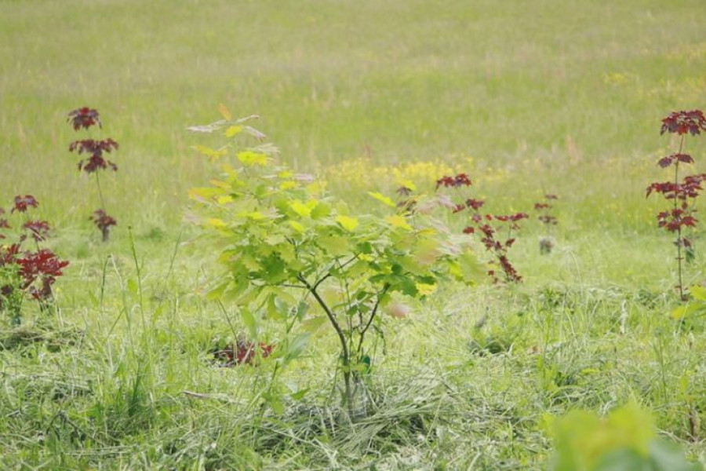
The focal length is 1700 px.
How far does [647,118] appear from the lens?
29.7 meters

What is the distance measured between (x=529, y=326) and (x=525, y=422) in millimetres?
3067

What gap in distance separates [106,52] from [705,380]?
36.9 m

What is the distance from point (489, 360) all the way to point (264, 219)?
2.56 m

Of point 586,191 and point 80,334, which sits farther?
point 586,191

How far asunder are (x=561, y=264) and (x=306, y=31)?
3598 cm

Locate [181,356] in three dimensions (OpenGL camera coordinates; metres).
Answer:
(-0.78, -0.55, -7.74)

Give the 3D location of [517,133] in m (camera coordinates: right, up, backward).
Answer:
(2.78, 1.73, -28.87)

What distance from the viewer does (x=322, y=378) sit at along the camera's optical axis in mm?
7477

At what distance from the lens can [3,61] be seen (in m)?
39.3

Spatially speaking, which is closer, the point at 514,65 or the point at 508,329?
the point at 508,329

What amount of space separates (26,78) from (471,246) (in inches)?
1246

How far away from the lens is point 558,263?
46.2 ft

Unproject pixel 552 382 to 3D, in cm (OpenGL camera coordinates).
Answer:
(80, -59, -681)

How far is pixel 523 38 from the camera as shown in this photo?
44.1 metres

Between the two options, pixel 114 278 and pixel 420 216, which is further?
pixel 114 278

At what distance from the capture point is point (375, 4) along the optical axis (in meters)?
54.6

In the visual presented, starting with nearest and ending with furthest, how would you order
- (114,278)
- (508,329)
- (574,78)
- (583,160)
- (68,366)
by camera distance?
(68,366)
(508,329)
(114,278)
(583,160)
(574,78)

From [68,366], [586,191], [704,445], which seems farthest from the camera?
[586,191]

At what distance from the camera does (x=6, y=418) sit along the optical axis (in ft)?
21.4

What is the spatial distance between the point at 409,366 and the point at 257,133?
1.81m

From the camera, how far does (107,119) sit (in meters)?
30.1

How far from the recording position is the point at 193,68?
39.8 metres
